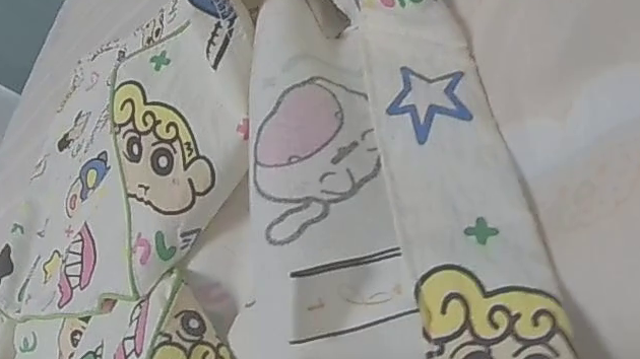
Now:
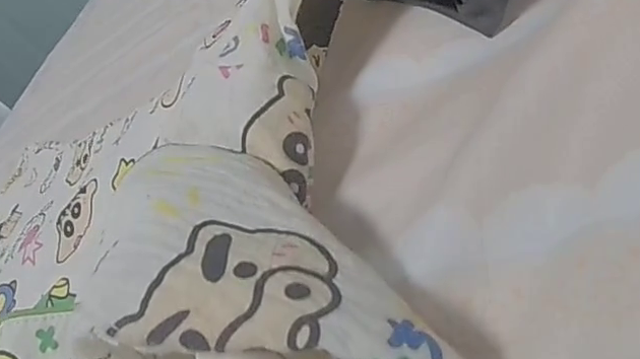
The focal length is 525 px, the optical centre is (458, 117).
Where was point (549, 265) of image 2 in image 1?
out of view
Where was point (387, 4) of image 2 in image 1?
out of view
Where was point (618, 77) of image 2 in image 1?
out of view
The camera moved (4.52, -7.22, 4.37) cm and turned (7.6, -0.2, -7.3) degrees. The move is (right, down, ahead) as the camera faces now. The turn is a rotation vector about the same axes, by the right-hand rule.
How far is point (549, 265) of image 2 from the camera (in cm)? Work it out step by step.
In image 1: out of view, so can't triangulate
Depth ≈ 11.1 cm
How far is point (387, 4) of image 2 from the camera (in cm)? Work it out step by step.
In image 1: out of view, so can't triangulate
Depth ≈ 21.8 cm
